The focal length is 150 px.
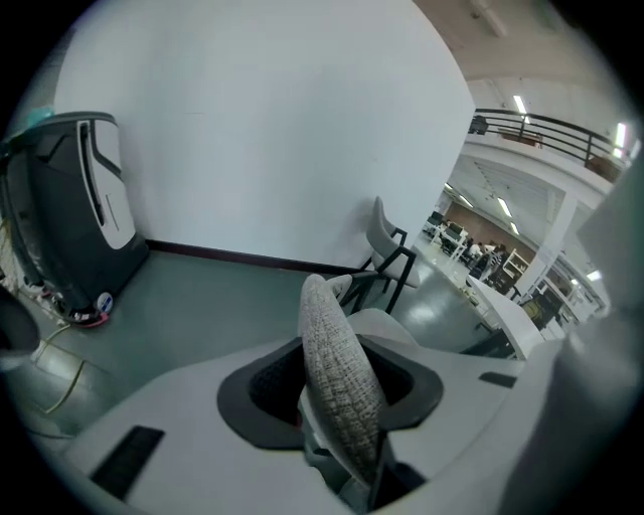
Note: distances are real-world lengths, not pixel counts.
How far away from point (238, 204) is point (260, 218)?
0.167m

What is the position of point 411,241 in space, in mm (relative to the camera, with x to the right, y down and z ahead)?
(884, -162, 1381)

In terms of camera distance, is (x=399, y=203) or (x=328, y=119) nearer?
(x=328, y=119)

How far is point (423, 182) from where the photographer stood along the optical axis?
41.11 inches

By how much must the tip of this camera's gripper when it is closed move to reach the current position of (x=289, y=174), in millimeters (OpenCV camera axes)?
(-208, -568, 743)

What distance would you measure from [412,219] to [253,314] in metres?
1.451

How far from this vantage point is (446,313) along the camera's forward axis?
4.999 feet

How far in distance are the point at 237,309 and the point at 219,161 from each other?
87.8cm

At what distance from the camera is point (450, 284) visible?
233.8 cm

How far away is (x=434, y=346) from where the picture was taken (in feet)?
3.414

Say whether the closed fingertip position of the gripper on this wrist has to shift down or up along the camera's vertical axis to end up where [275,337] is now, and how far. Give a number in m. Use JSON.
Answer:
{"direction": "down", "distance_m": 0.379}

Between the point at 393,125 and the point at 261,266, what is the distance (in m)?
1.400

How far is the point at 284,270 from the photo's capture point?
1.208 metres

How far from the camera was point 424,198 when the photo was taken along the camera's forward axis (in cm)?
113.1

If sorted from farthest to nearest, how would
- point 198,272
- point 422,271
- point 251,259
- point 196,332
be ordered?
1. point 422,271
2. point 251,259
3. point 198,272
4. point 196,332

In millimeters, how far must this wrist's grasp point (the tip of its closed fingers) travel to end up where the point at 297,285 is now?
1046

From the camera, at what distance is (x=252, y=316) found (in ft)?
2.621

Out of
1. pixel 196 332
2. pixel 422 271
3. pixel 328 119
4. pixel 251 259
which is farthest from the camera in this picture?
pixel 422 271

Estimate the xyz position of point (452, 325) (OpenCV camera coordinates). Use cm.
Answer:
(152.0, 78.6, 136.7)

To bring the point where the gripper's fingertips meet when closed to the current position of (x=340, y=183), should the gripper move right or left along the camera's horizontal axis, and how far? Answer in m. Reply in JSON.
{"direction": "right", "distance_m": 0.116}

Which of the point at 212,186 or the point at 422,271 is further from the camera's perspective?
the point at 422,271

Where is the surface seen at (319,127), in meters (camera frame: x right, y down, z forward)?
(-0.014, -0.759, 0.719)

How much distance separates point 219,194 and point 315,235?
0.716m

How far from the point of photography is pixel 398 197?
1.088 metres

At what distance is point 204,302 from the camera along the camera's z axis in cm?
73.8

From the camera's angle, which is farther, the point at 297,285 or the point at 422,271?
the point at 422,271

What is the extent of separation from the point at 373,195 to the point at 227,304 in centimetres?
121.7
